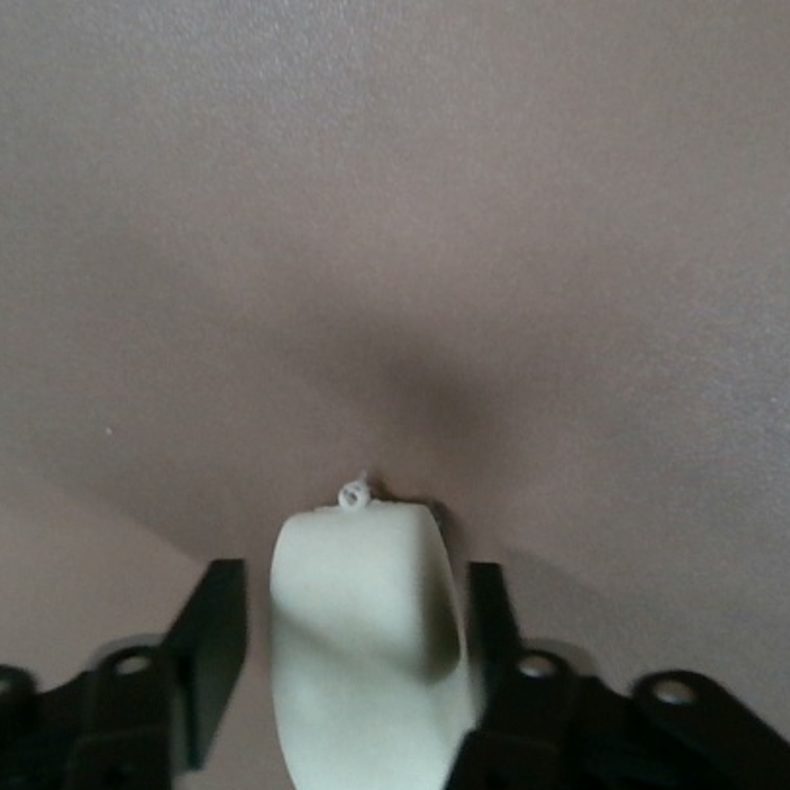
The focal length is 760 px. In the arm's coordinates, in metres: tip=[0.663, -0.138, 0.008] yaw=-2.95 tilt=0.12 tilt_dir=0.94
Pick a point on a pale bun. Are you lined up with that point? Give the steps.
Pale bun: pixel (362, 647)
Spot straight below the gripper: (353, 630)
Offset right in the image ≈ 0.004 m
Offset up in the image ≈ 0.007 m, ignoring height (the point only appears below the landing spot because of the viewpoint)
Image right, in the arm's axes = (cos(yaw), sin(yaw)) = (cos(-2.95), sin(-2.95)) = (-0.982, -0.190)
Image up, in the arm's axes = (-sin(yaw), cos(yaw)) = (0.190, -0.982)
Move = offset right × image right + offset up × image up = 0.004 × (-0.982, -0.190) + 0.007 × (0.190, -0.982) = (-0.003, -0.008) m
New position = tip + move = (0.663, -0.138) + (-0.003, -0.008) = (0.660, -0.146) m
Length of the move = √((-0.003)² + (-0.008)²) = 0.009 m
Lined up (within 0.02 m)? 0.009 < 0.02, so yes
